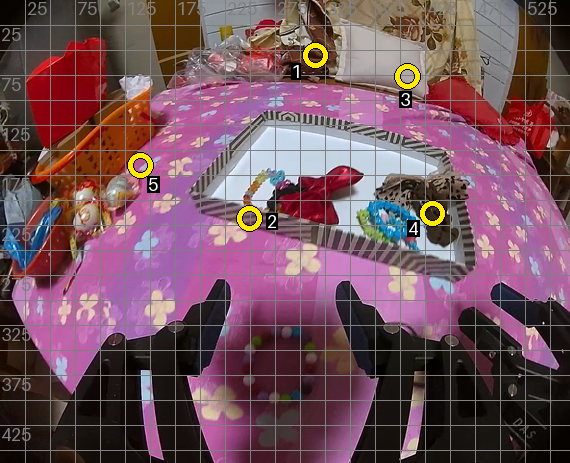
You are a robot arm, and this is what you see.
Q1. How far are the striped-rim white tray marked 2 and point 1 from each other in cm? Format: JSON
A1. {"answer_cm": 80.4}

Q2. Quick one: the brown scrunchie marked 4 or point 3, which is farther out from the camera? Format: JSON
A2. {"answer": "point 3"}

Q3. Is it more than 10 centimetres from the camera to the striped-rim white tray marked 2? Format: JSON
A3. {"answer": true}

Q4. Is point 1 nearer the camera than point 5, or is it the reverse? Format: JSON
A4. {"answer": "point 5"}

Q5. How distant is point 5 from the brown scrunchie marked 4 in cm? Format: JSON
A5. {"answer_cm": 48.9}

